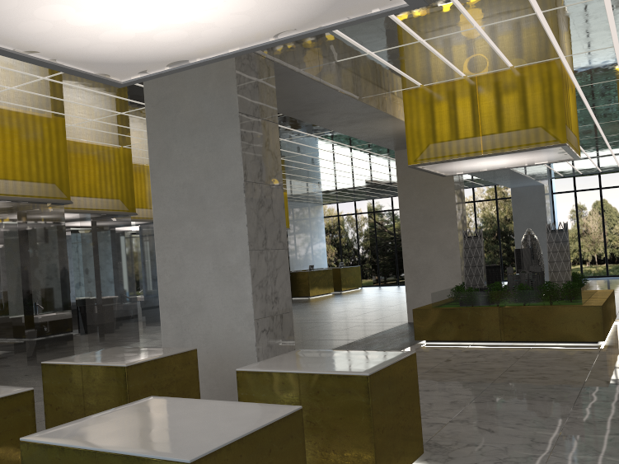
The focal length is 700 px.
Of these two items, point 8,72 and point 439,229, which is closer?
point 8,72

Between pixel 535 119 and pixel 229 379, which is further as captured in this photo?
pixel 535 119

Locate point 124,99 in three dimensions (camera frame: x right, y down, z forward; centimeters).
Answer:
(-389, -290, 1491)

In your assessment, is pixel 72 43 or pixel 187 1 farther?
pixel 72 43

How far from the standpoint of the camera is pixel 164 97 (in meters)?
10.9

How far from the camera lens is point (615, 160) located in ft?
130

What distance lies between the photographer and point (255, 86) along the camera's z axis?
432 inches

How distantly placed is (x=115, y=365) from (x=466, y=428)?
14.4 feet

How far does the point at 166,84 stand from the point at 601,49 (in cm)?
942

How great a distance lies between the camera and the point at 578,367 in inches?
545

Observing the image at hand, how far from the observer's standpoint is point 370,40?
43.4ft

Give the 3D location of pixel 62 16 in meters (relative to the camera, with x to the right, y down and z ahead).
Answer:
(-1.82, -1.65, 5.12)

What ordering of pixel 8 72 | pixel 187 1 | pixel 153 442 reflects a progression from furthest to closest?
pixel 8 72
pixel 187 1
pixel 153 442

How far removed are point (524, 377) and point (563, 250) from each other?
694 centimetres

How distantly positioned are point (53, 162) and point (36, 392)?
5.62 meters

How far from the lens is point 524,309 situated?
17.1 meters

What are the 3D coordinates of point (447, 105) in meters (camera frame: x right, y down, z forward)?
(2.91, -2.78, 17.32)

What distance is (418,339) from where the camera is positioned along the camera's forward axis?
17.8 meters

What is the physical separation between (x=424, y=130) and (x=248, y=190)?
26.1 ft

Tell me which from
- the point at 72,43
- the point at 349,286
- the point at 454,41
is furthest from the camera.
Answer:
the point at 349,286

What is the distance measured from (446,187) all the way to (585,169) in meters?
22.2

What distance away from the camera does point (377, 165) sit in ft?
104

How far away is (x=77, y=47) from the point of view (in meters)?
5.86
